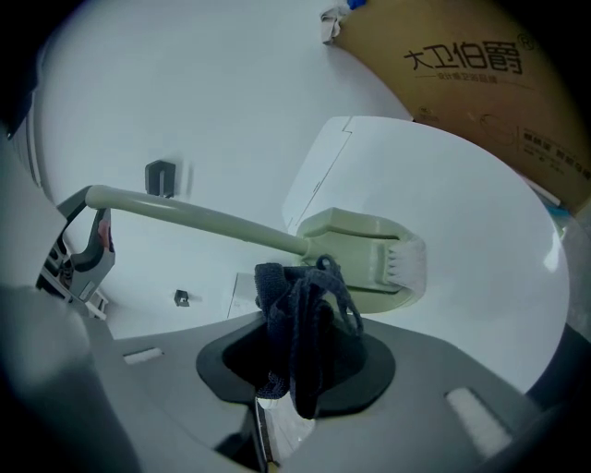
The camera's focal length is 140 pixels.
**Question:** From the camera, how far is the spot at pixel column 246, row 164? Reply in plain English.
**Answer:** It's about 21.1 in away.

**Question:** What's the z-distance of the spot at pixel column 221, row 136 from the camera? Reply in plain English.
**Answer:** Roughly 17.2 in from the viewpoint.

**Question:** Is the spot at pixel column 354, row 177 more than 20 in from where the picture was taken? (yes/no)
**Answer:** No.

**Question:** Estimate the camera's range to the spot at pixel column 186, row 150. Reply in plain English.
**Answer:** Estimated at 17.0 in.

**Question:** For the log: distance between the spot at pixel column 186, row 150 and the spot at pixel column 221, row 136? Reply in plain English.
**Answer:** Close to 6.6 in.

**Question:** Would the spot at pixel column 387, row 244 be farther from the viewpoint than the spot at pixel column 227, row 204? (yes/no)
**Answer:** No.

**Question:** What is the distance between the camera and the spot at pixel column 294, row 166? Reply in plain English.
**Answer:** About 22.7 in.

